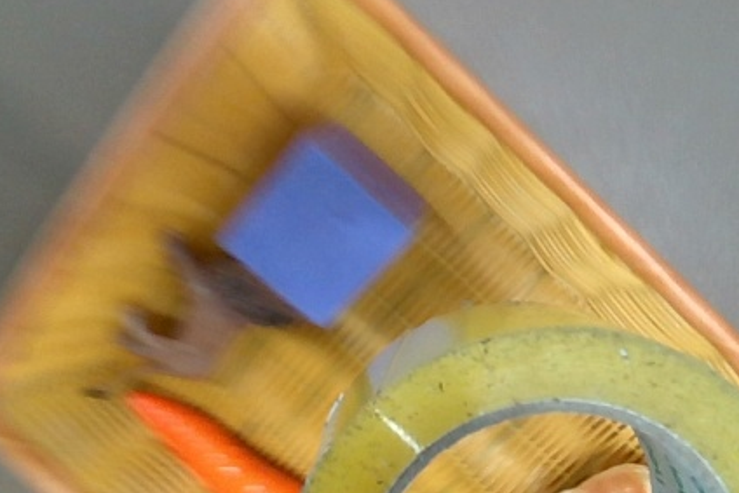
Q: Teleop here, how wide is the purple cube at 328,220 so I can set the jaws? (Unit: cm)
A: ~6.3 cm
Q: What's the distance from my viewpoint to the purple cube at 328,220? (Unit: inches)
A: ~11.1 in
